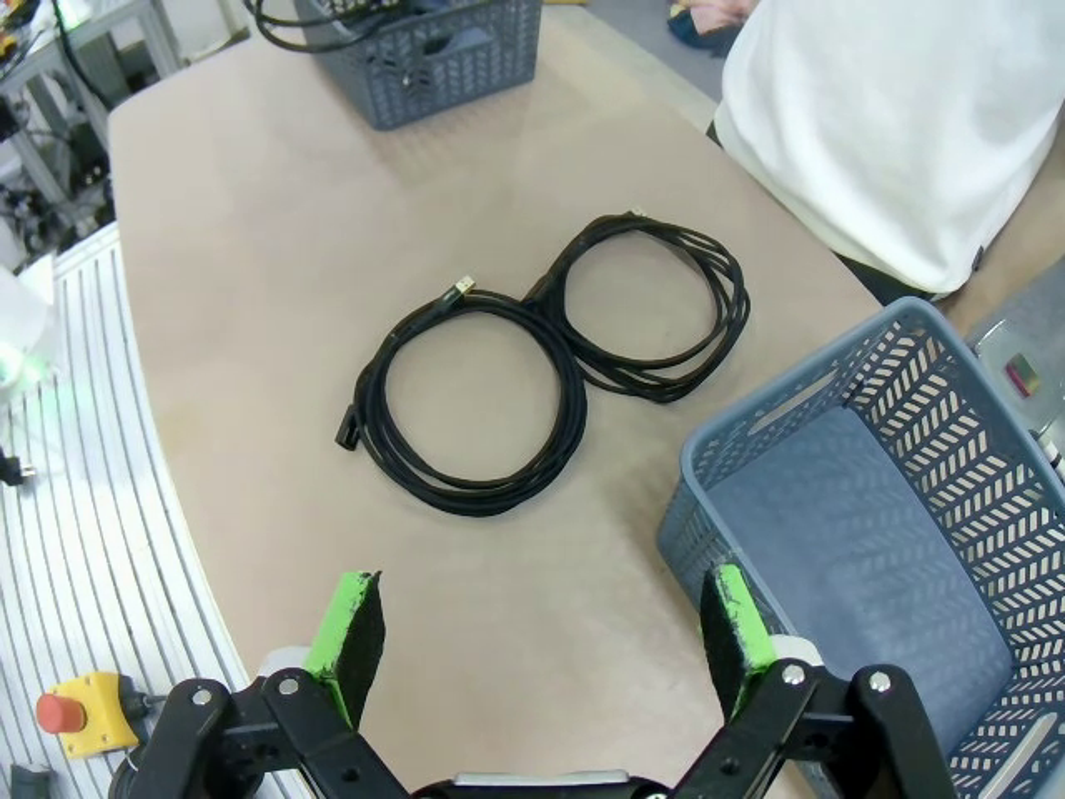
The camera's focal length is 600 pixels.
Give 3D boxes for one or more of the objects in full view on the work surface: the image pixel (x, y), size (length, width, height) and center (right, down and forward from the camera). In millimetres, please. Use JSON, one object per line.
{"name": "coiled black cable", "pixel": [366, 421], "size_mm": [165, 160, 19], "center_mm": [-41, -2, 429]}
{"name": "coiled black cable", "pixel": [656, 380], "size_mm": [174, 150, 25], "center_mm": [95, -82, 470]}

